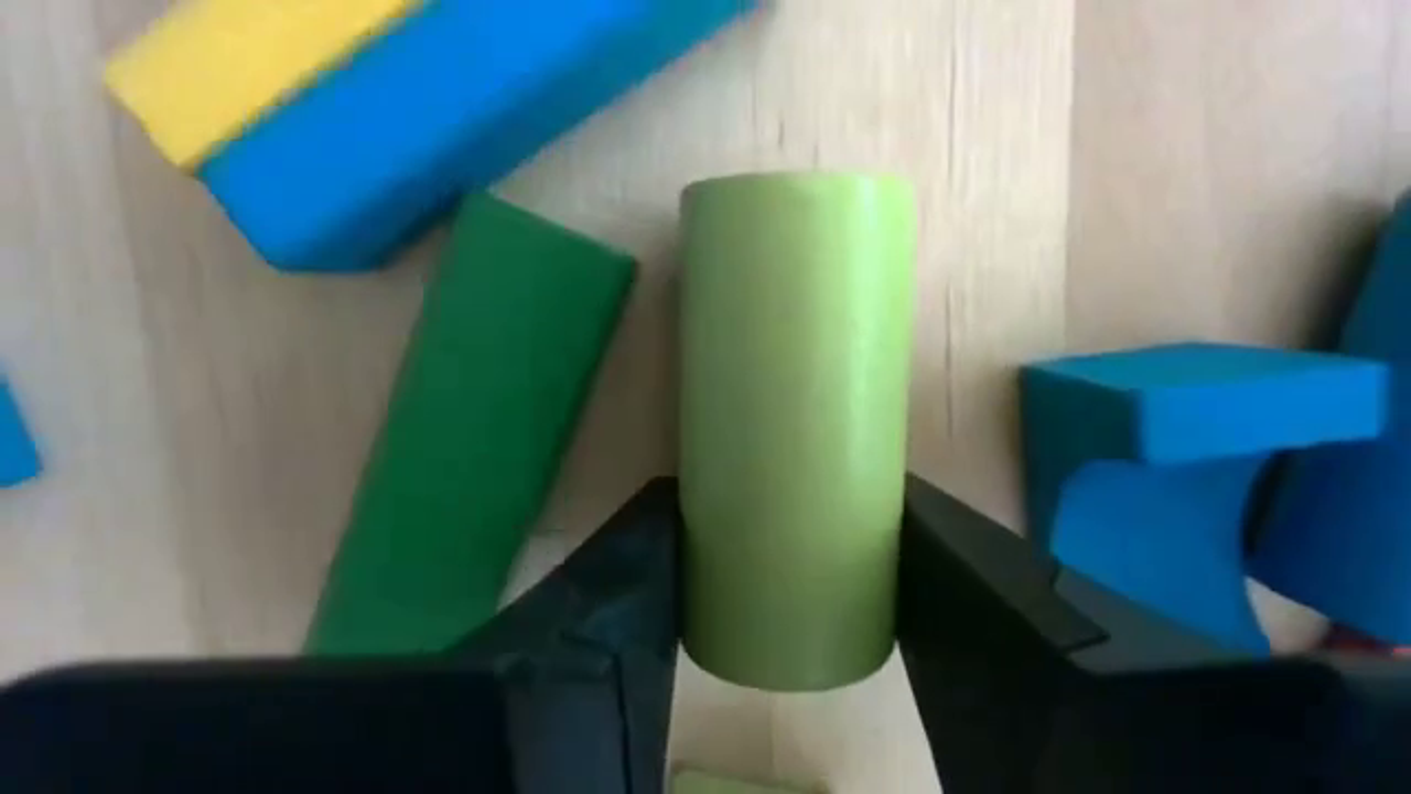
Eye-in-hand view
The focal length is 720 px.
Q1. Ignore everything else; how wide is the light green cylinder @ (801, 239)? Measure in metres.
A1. 0.027 m

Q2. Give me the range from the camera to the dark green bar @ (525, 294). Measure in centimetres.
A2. 9.3 cm

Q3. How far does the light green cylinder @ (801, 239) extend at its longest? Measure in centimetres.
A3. 5.9 cm

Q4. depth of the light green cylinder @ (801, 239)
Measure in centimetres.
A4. 7.9 cm

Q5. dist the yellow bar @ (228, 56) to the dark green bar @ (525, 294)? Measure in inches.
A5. 1.6 in

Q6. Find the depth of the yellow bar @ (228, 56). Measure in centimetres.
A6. 7.9 cm

